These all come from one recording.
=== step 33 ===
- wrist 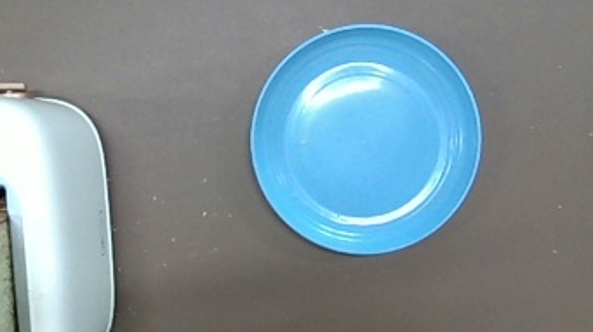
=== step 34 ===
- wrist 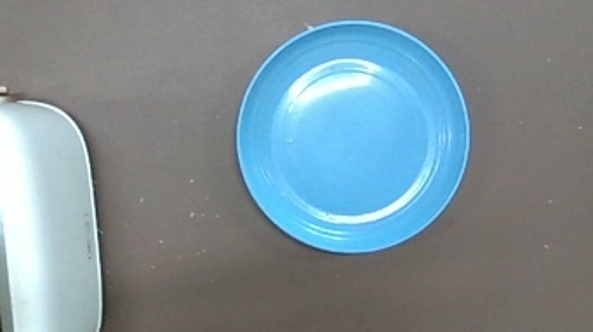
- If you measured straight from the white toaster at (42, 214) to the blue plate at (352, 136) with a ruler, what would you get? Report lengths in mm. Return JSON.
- {"answer_mm": 273}
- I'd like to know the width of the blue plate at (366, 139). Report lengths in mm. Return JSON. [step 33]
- {"answer_mm": 199}
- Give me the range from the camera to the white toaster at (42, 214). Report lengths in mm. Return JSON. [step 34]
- {"answer_mm": 453}
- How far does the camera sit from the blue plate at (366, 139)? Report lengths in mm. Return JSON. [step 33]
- {"answer_mm": 597}
